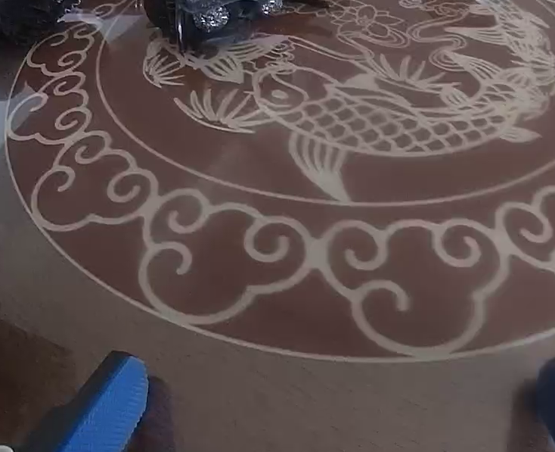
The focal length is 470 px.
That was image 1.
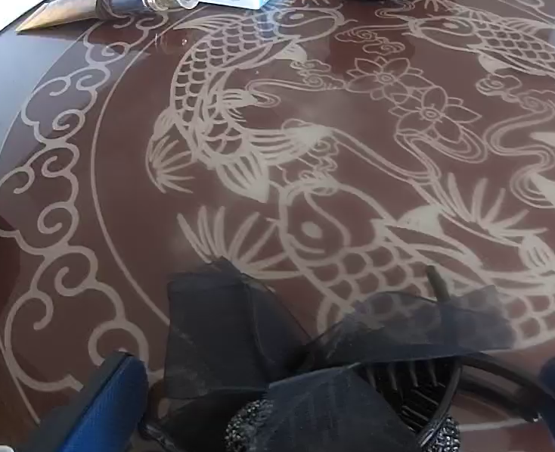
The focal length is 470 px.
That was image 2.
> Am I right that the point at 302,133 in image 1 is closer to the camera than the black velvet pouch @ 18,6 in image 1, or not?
yes
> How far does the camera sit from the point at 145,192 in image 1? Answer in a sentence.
It's 6.2 inches away.
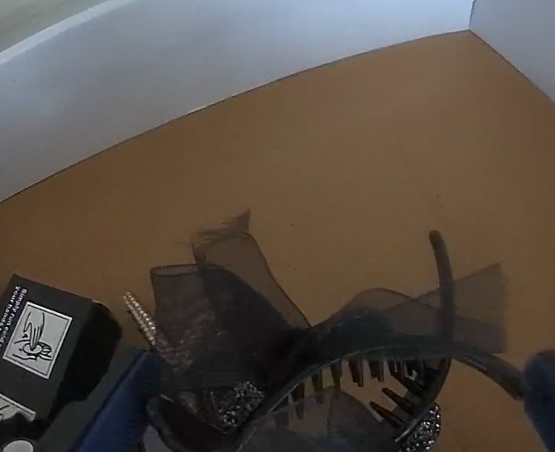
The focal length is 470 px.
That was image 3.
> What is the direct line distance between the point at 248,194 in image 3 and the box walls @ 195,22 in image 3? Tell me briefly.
About 4.2 inches apart.
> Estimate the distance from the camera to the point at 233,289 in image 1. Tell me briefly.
5.2 inches from the camera.
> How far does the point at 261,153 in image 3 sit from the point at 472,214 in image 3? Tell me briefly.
Estimated: 5.0 inches.
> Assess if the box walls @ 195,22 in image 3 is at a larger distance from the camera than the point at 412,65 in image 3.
no
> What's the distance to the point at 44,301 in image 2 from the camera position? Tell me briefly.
Somewhere near 5.4 inches.
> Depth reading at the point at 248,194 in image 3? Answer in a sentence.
I'd estimate 10.2 inches.
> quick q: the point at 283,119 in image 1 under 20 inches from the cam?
yes
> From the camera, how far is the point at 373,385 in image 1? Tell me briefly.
Approximately 4.4 inches.
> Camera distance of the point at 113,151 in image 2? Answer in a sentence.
I'd say 6.8 inches.
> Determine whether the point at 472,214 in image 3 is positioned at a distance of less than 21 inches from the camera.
yes
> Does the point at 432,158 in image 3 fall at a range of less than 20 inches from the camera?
yes
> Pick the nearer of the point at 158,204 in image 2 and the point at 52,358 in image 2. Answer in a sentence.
The closer one is the point at 52,358 in image 2.
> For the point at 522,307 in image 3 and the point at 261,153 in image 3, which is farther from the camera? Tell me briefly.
The point at 261,153 in image 3.
